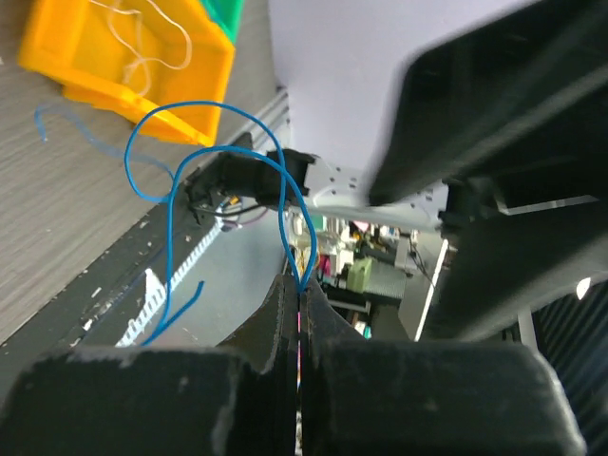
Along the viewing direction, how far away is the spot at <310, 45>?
28.4 inches
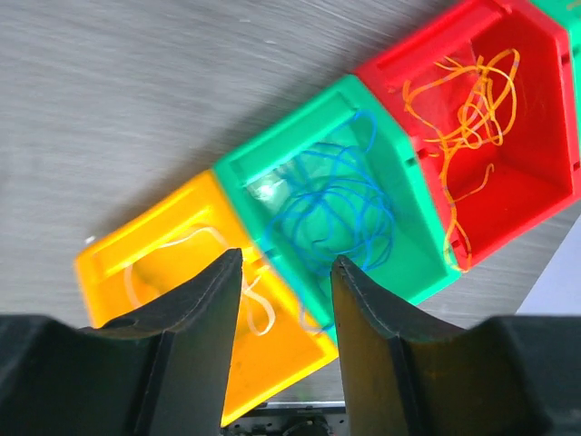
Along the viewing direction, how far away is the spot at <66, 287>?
11.5 inches
